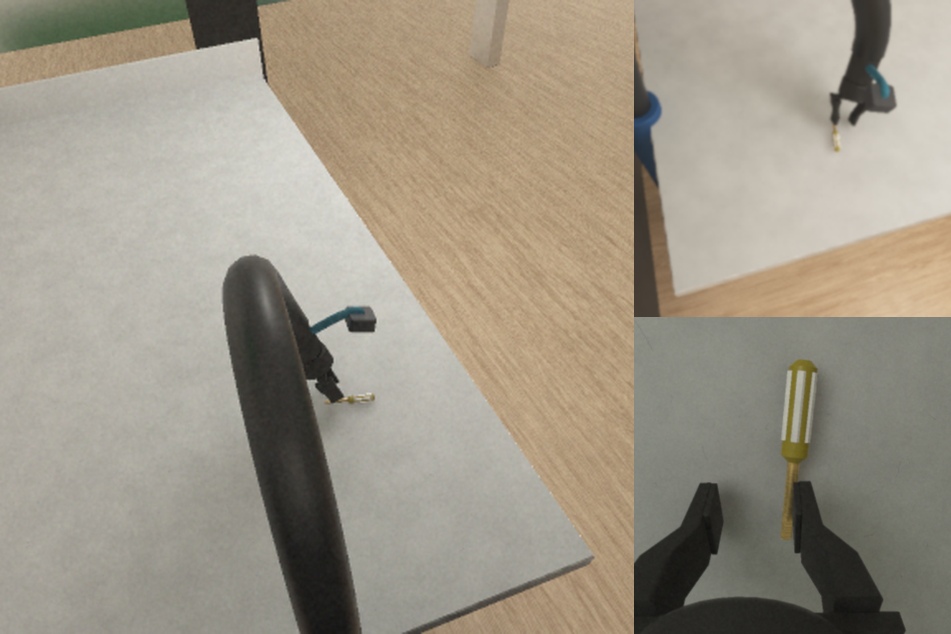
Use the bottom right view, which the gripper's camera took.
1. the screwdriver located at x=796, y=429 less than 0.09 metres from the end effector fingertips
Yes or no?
yes
